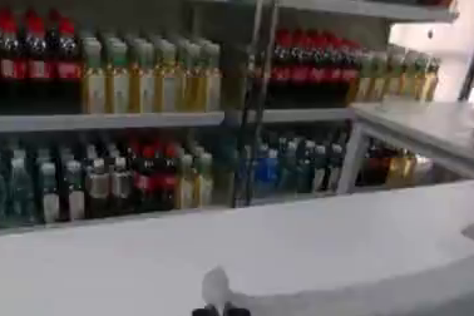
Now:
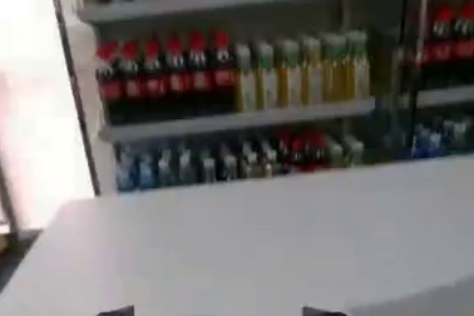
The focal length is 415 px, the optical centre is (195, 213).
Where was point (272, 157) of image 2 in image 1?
[121, 164]
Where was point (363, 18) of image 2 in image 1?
[212, 27]
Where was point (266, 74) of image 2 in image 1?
[117, 74]
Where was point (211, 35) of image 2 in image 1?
[52, 18]
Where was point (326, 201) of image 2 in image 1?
[219, 255]
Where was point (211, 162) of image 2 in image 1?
[50, 166]
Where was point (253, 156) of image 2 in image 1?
[100, 162]
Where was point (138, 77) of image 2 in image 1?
out of view
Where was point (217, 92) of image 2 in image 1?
[60, 85]
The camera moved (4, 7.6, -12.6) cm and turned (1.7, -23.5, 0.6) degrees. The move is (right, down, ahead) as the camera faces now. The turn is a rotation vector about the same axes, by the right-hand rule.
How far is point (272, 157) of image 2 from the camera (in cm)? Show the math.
Same point in image 1: (121, 164)
Lens distortion: small
With the camera's turn undone = (121, 164) rotated by (-1.7, 23.5, -0.6) degrees = (293, 176)
Parallax in x = 293 - 272 = 21 px
Pixels from centre = 293 - 195 = 98 px
Depth = (focal length * move right - pixels from centre * move ahead) / parallax = (415 * 4 - 98 * (-12.6)) / 21 = (1660 - (-1234.8)) / 21 = 2894.8 / 21 = 137.8 cm
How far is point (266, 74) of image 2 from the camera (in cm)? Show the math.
Same point in image 1: (117, 74)
Lens distortion: small
With the camera's turn undone = (117, 74) rotated by (-1.7, 23.5, -0.6) degrees = (288, 87)
Parallax in x = 288 - 266 = 22 px
Pixels from centre = 288 - 195 = 93 px
Depth = (focal length * move right - pixels from centre * move ahead) / parallax = (415 * 4 - 93 * (-12.6)) / 22 = (1660 - (-1171.8)) / 22 = 2831.8 / 22 = 128.7 cm
